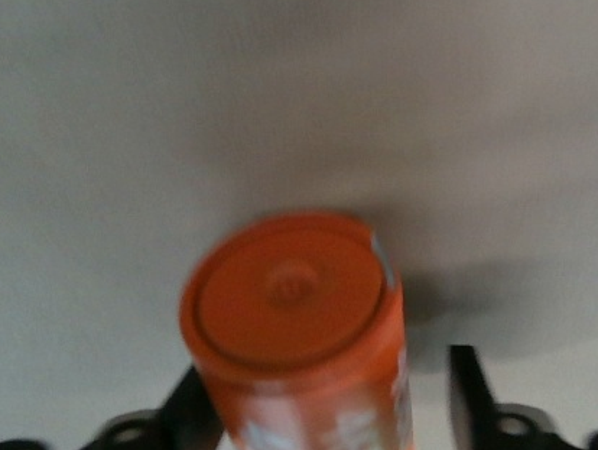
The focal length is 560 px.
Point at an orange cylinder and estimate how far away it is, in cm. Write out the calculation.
Pixel: (291, 310)
Endpoints: (199, 369), (404, 353)
Apparent size = √((404 - 199)² + (369 - 353)²) = 206 px
True size ≈ 3.9 cm
Distance = focal length × true size / apparent size = 560 × 3.9 / 206 = 10.6 cm
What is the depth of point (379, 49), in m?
0.107
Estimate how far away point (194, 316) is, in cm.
11.2
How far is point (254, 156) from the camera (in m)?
0.122
